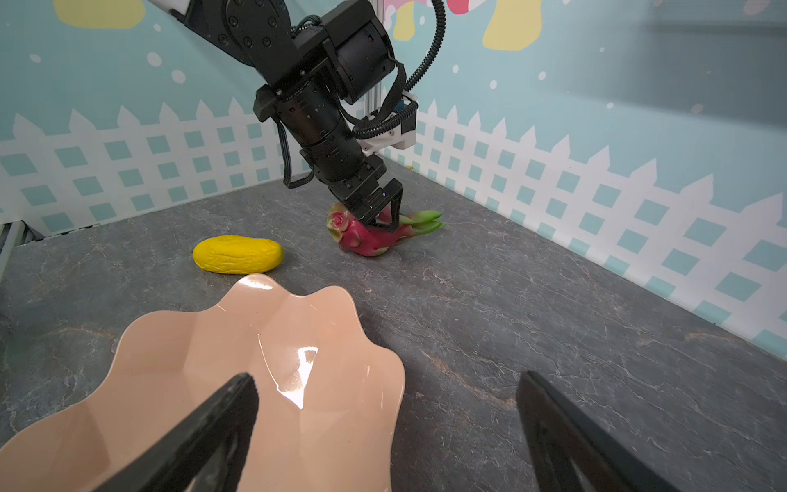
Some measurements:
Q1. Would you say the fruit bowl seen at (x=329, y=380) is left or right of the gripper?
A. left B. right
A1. A. left

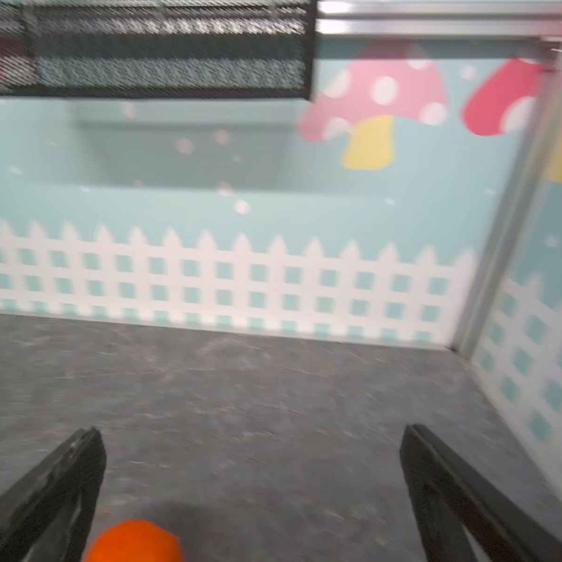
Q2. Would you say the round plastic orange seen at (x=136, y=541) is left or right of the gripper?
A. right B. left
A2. B. left

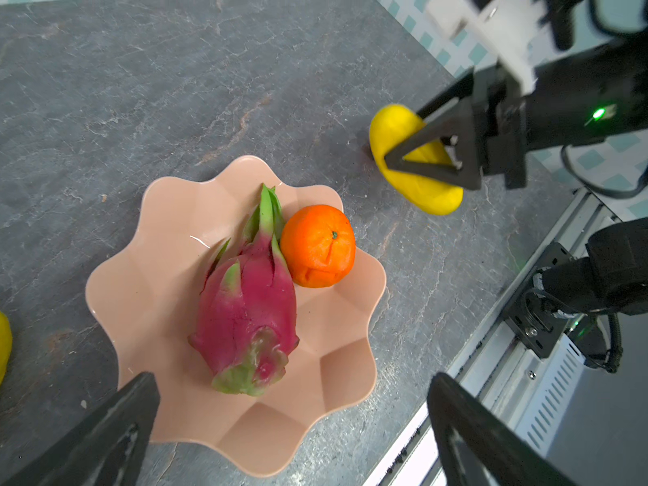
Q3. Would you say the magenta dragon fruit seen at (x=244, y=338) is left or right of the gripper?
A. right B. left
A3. B. left

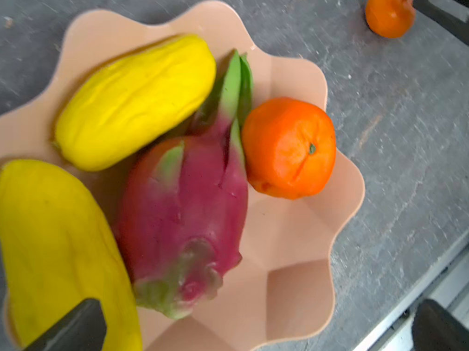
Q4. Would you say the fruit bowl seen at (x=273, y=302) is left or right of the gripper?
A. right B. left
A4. A. right

